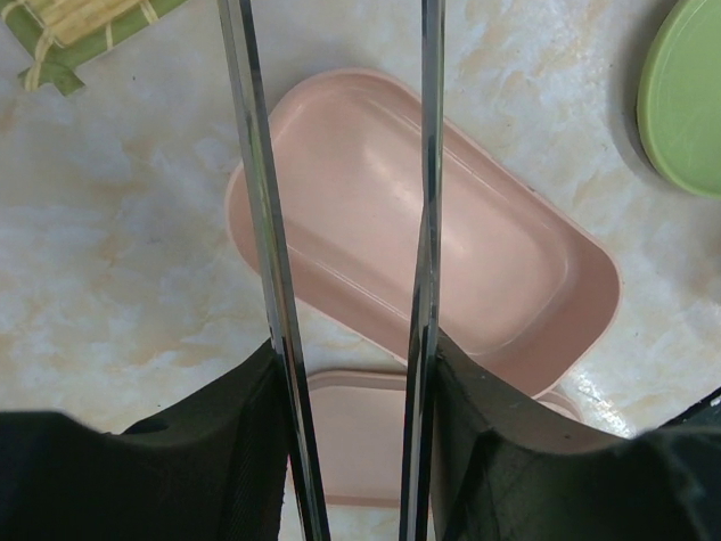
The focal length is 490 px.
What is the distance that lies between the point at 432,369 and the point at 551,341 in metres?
0.176

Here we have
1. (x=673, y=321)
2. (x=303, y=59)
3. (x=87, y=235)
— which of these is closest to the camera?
(x=303, y=59)

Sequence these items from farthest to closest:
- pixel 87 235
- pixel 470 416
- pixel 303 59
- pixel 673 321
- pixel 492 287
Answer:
pixel 673 321, pixel 492 287, pixel 87 235, pixel 303 59, pixel 470 416

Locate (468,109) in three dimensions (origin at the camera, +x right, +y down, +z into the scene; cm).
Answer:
(5.2, -7.8, 23.7)

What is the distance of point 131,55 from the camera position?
215 millimetres

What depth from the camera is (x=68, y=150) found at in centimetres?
22.8

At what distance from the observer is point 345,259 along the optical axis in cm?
25.7

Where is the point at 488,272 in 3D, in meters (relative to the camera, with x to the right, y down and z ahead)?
(0.070, 0.001, 0.269)

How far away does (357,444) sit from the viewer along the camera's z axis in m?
0.302

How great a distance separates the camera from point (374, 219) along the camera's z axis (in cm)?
25.2

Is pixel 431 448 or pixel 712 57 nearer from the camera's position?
pixel 431 448

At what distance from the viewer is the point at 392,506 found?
1.037 feet

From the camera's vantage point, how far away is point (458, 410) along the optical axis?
0.282ft

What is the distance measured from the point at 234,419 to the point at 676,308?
300 mm

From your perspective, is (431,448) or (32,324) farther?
(32,324)

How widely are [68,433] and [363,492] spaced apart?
310 mm

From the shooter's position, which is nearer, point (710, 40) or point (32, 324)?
point (710, 40)

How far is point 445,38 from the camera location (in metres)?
0.226

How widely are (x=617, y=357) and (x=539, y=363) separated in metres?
0.075

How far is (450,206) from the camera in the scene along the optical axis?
0.829 ft

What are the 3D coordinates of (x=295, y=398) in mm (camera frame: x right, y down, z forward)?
(-17, 33, 126)

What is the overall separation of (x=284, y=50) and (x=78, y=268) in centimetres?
15.0

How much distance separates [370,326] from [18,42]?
20.4 cm
